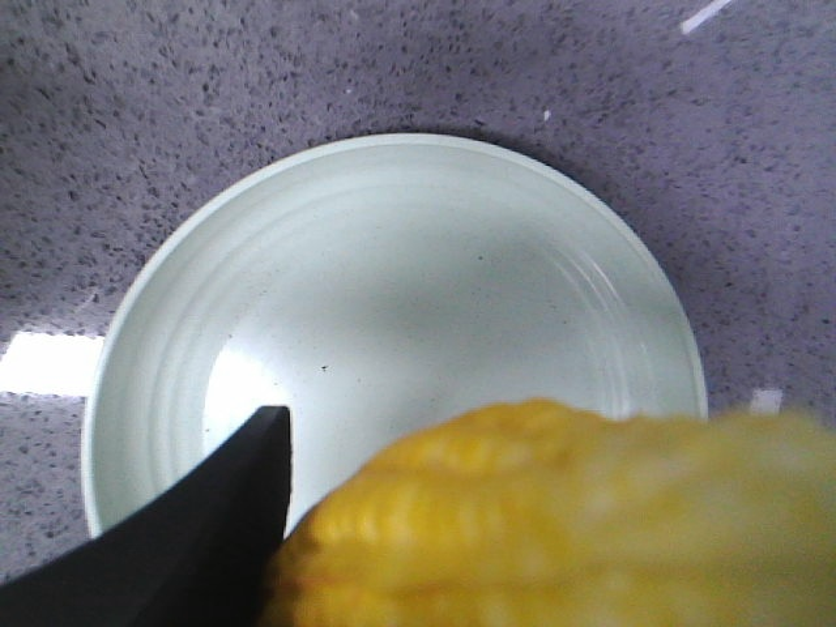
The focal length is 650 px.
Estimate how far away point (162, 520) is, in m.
0.078
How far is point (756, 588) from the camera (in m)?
0.066
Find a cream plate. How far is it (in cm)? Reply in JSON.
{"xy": [384, 284], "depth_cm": 22.3}
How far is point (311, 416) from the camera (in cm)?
22.6
